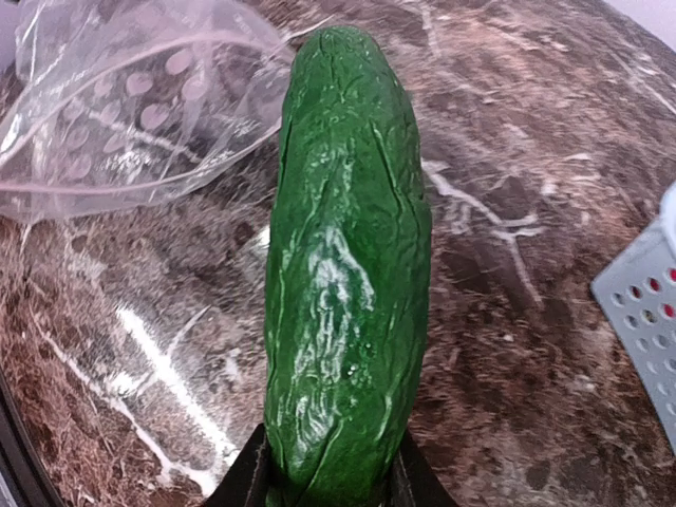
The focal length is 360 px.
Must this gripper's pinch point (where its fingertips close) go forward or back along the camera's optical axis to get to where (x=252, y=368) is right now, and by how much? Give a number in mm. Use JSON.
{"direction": "forward", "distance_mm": 89}

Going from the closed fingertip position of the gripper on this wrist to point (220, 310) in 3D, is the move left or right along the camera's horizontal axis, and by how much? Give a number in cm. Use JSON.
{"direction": "left", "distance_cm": 6.1}

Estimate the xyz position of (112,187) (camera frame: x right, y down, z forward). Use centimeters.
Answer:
(-16.4, -5.1, 23.8)

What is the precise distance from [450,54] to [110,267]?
29.6 centimetres

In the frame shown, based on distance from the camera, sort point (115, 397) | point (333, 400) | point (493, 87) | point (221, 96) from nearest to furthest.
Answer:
1. point (333, 400)
2. point (115, 397)
3. point (493, 87)
4. point (221, 96)

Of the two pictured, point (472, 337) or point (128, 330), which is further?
point (128, 330)

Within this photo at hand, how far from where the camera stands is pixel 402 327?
71 mm

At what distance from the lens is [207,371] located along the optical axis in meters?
0.184

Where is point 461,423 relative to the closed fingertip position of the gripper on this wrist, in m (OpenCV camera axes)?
(0.066, 0.033, 0.066)

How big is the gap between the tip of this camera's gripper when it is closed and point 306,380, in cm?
3.6

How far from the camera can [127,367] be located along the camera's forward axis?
0.190 metres

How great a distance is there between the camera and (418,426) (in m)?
0.162

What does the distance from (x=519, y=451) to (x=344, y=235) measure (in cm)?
16.2

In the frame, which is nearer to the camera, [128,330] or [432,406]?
[432,406]

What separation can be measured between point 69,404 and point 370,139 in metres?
0.245

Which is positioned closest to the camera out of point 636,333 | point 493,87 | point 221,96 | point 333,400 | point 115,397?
point 333,400

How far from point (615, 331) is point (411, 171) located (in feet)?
0.591

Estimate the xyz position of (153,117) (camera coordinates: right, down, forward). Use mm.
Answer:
(-142, -111, 257)

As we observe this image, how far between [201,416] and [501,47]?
1.127ft

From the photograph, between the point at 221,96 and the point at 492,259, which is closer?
the point at 492,259

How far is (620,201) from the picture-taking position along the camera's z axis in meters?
0.187

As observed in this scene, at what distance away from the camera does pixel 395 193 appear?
75 millimetres

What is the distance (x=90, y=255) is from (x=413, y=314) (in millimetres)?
239

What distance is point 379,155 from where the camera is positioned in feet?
0.250

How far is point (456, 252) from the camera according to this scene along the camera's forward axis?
190mm

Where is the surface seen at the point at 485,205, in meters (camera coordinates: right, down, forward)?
(0.092, -0.029, 0.198)

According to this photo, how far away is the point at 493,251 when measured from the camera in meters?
0.188
